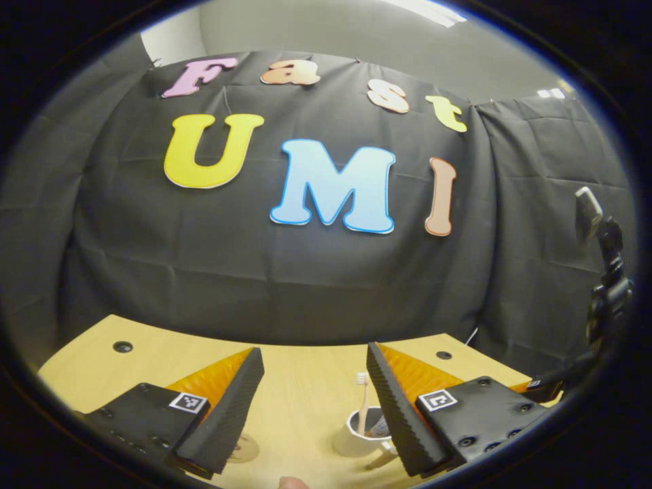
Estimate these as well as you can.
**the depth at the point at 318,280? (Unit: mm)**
Maybe 695 mm.

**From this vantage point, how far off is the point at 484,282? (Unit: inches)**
Estimated at 33.5 in.

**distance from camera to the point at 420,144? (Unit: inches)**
The point at 420,144 sits about 31.7 in away.

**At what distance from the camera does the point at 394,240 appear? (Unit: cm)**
About 74.6 cm from the camera.

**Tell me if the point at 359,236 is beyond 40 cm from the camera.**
Yes

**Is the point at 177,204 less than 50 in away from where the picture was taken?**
Yes

